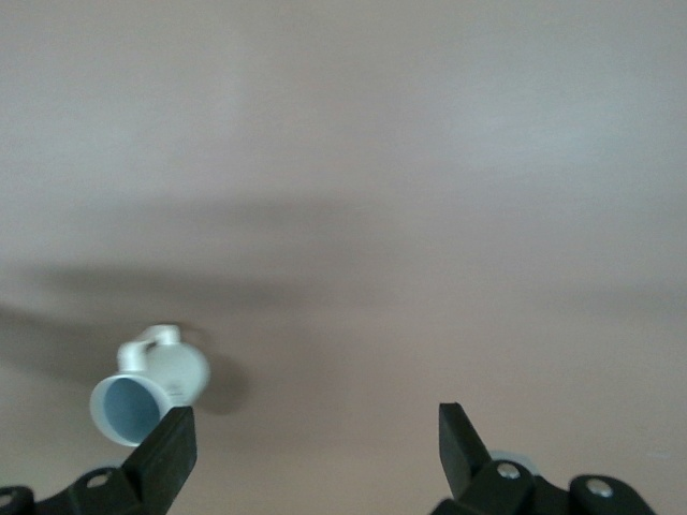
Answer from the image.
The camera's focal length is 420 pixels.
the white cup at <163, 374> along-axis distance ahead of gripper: 26.2 cm
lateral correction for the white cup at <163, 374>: left
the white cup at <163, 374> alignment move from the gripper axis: 17.8 cm left, 9.2 cm down
